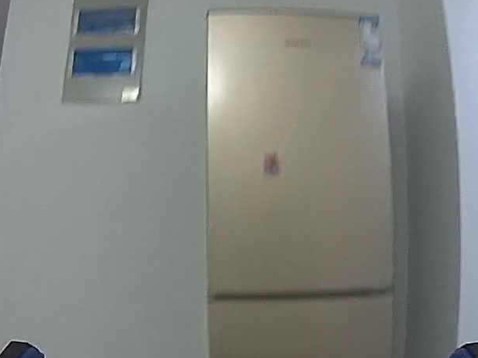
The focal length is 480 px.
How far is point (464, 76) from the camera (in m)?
1.42
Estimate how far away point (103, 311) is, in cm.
174.9
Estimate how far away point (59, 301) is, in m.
1.74
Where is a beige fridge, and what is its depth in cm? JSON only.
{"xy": [297, 95], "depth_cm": 131.4}
